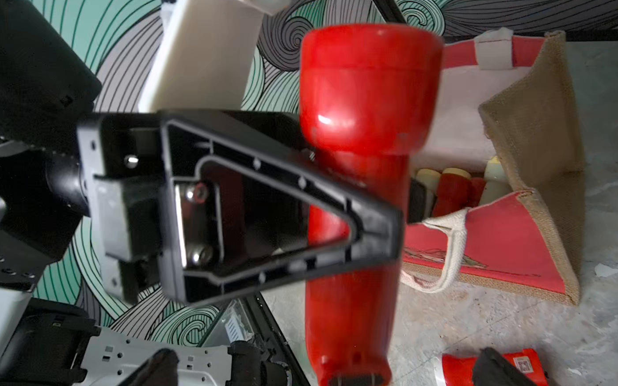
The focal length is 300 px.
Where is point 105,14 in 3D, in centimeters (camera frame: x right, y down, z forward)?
(-33.1, -27.1, 50.0)

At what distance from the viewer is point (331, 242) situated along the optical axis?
97mm

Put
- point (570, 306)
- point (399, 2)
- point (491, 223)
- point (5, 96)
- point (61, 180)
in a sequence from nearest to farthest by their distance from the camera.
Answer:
point (5, 96)
point (61, 180)
point (491, 223)
point (570, 306)
point (399, 2)

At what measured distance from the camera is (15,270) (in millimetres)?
188

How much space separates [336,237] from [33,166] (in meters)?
0.180

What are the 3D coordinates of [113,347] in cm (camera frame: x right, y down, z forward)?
(-25.3, 18.8, 39.3)

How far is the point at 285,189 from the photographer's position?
96mm

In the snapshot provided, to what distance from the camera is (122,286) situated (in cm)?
10.8

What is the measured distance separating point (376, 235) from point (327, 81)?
0.046 meters

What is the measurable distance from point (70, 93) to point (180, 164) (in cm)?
8.7

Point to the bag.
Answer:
(528,233)

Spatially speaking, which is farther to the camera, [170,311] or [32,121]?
[170,311]

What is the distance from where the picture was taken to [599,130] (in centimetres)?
40.2

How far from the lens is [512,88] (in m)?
0.263

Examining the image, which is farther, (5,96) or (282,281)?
(5,96)

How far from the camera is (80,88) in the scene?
0.147m

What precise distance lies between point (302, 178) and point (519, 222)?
23.8 centimetres

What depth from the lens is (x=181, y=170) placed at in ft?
0.336
